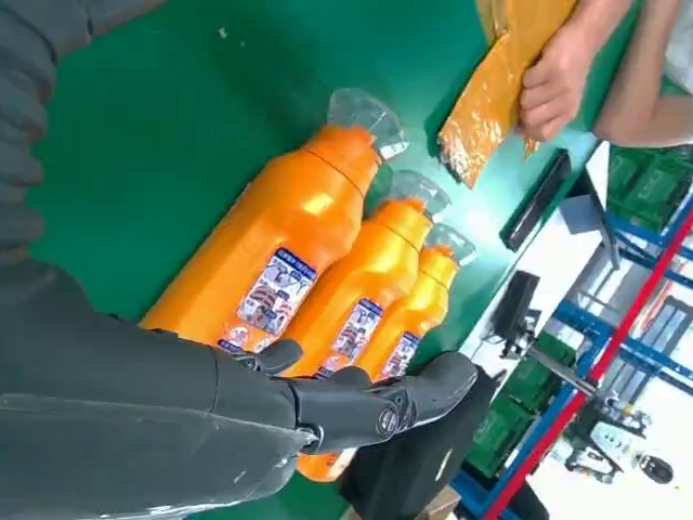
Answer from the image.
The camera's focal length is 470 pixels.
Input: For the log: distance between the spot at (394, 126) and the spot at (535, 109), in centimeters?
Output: Roughly 27.2 cm in a straight line.
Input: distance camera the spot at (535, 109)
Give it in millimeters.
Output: That's 510 mm.
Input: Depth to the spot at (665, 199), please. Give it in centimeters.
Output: That's 254.3 cm.
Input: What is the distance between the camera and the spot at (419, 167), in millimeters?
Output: Maybe 457 mm.
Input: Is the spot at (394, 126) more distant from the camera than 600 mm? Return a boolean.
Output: false
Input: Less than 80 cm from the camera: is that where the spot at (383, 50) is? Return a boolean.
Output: true
